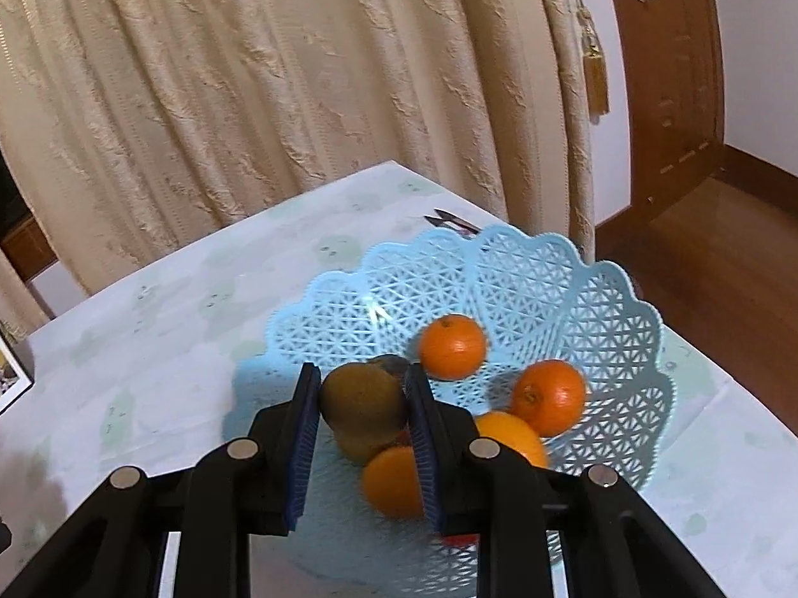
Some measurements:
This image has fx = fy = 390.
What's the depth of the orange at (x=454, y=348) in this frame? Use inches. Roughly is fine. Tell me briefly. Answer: It's about 8 inches away.
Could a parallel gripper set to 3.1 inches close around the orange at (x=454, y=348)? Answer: Yes.
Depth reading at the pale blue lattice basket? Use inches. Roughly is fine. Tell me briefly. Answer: 9 inches from the camera.
